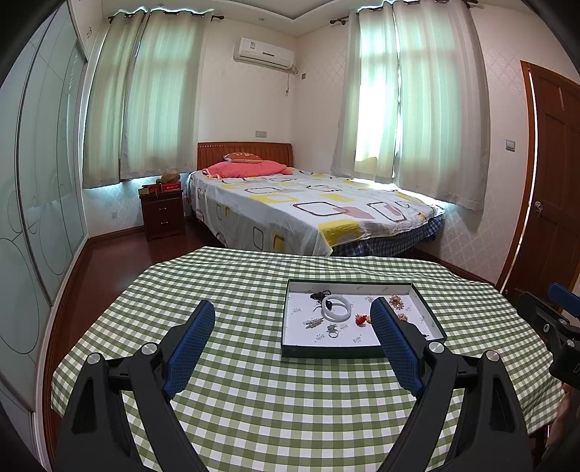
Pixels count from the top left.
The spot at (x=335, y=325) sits 0.43 m from the camera.
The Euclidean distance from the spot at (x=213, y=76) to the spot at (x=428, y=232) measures 2.83 m.
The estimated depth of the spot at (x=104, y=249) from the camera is 1.66 m.
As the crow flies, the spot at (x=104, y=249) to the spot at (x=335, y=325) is 2.36 m.
